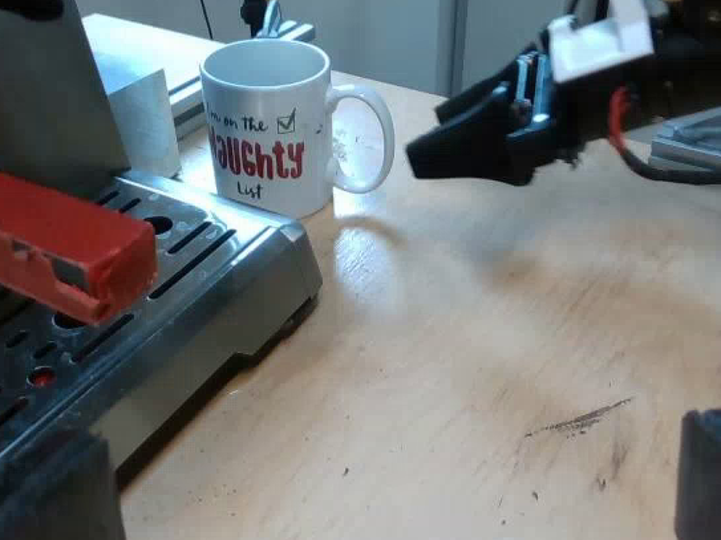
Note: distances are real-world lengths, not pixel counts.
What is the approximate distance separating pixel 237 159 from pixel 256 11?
67.9 cm

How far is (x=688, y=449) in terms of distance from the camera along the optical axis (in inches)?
4.45

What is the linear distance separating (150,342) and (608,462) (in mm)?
215

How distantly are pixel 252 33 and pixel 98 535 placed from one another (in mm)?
1101

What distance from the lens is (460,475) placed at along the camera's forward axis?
363 millimetres

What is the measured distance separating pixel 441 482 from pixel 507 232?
0.215 meters

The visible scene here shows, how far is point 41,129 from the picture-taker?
0.416 meters

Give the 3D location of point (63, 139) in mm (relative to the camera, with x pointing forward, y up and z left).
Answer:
(432, 68, 156)

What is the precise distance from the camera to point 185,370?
367 millimetres

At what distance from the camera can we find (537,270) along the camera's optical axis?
0.494 m

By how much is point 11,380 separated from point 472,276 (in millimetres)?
264

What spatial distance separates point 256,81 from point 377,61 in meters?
1.086

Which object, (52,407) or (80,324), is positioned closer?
(52,407)

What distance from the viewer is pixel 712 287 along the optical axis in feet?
1.564

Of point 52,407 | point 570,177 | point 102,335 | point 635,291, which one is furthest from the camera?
point 570,177

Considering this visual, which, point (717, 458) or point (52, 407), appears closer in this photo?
point (717, 458)

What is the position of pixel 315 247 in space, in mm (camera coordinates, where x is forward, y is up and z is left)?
(515, 14, 29)

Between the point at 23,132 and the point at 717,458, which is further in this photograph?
the point at 23,132

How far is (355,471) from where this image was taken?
365 mm

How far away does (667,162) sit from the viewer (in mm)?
579

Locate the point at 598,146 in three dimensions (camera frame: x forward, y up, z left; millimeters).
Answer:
(626, 95, -184)

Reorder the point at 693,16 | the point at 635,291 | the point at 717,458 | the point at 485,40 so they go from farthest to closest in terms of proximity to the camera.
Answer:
the point at 485,40, the point at 635,291, the point at 693,16, the point at 717,458

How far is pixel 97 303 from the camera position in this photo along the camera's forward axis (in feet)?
0.553
